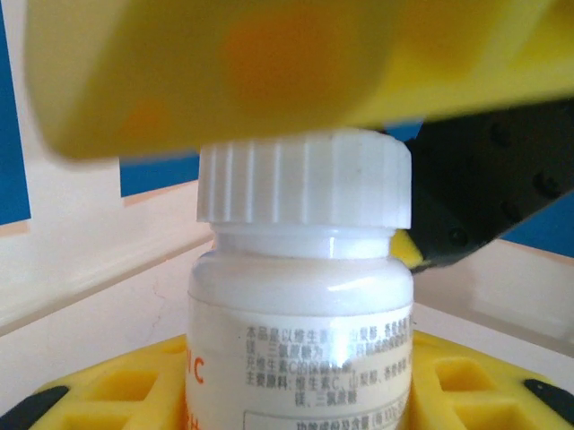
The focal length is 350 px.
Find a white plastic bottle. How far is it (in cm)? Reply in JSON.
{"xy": [301, 296], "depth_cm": 5.0}
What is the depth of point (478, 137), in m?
0.096
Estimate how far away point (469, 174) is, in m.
0.103
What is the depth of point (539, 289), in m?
0.542
